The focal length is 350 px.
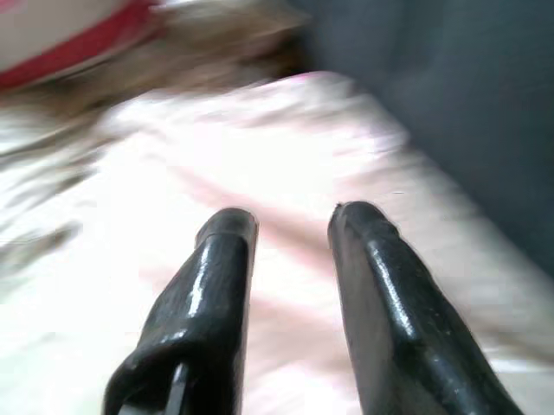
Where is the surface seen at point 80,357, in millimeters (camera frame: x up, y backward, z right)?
(-87, -200, -111)

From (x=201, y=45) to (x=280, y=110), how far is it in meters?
0.468

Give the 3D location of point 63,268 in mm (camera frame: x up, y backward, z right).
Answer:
(-46, -257, -155)

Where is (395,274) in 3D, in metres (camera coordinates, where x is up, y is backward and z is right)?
(-0.013, -0.064, 0.022)

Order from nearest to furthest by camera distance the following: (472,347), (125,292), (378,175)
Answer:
(472,347) → (125,292) → (378,175)

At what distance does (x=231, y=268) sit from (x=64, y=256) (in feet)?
0.832

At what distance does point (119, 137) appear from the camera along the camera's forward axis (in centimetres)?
40.4

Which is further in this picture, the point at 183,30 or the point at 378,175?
the point at 183,30

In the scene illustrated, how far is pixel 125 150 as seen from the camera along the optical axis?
0.383m

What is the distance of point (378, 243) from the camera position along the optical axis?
0.072 metres

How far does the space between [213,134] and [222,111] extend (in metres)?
0.049

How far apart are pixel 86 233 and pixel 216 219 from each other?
247 millimetres

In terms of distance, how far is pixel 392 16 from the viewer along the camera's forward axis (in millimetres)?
393

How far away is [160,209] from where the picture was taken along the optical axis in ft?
0.998

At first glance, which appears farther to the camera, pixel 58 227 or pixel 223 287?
pixel 58 227

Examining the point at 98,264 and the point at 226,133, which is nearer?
the point at 98,264

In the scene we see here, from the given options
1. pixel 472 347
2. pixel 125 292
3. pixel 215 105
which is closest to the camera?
pixel 472 347

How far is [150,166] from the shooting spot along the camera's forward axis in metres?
0.358

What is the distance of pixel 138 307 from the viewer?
0.228m

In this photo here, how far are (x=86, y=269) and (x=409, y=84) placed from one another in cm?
36.6

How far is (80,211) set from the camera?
30.9cm

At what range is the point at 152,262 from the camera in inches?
10.15

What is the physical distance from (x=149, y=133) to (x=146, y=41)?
1.468 feet
